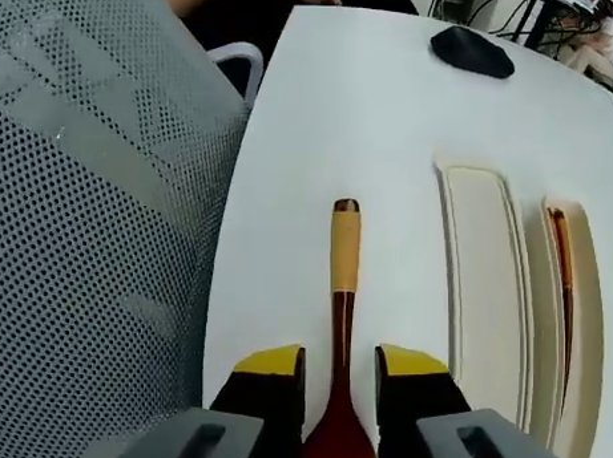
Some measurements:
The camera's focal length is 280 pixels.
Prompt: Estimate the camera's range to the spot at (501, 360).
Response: 12 centimeters

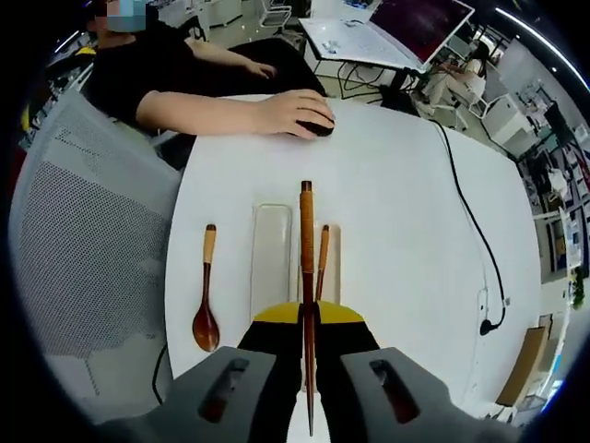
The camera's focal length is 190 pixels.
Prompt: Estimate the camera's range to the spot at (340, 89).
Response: 155 centimeters

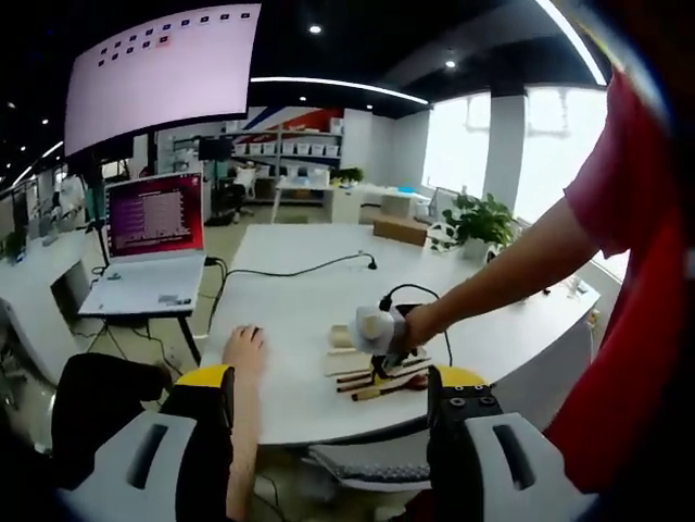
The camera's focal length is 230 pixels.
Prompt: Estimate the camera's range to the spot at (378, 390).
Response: 39 centimeters

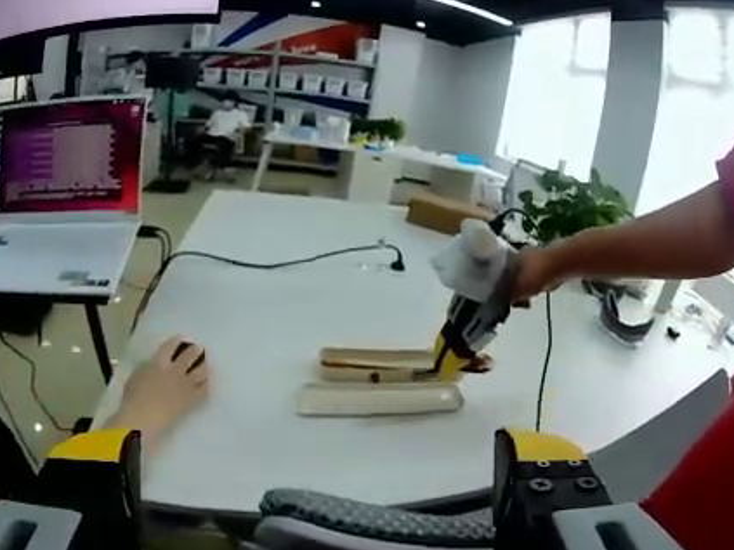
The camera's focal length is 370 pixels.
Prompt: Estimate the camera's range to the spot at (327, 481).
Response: 36 centimeters

